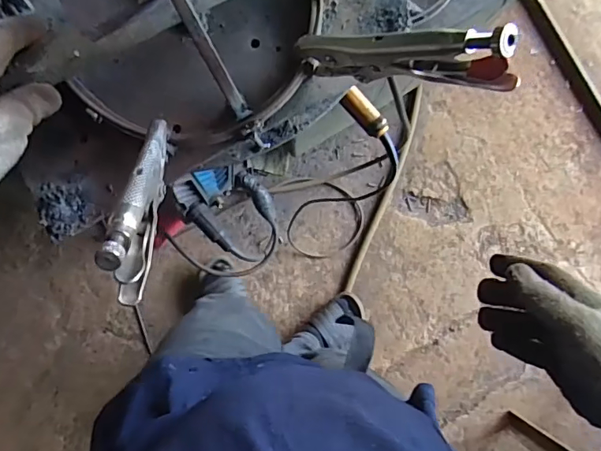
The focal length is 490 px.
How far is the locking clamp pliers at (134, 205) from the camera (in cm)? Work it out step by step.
Edge pixels: (167, 124), (118, 300)
True size parallel to the image plane ≈ 11.2 cm
Apparent size = √((167 - 118)² + (300 - 124)²) = 183 px
Depth = focal length × true size / apparent size = 490 × 11.2 / 183 = 30.0 cm
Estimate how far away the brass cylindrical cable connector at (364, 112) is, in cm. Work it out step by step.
Edge pixels: (346, 92), (384, 134)
True size parallel to the image plane ≈ 8.2 cm
Apparent size = √((384 - 346)² + (134 - 92)²) = 57 px
Depth = focal length × true size / apparent size = 490 × 8.2 / 57 = 70.5 cm
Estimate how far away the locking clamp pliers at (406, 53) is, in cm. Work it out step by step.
Edge pixels: (297, 54), (518, 40)
True size parallel to the image plane ≈ 14.7 cm
Apparent size = √((518 - 297)² + (54 - 40)²) = 221 px
Depth = focal length × true size / apparent size = 490 × 14.7 / 221 = 32.6 cm
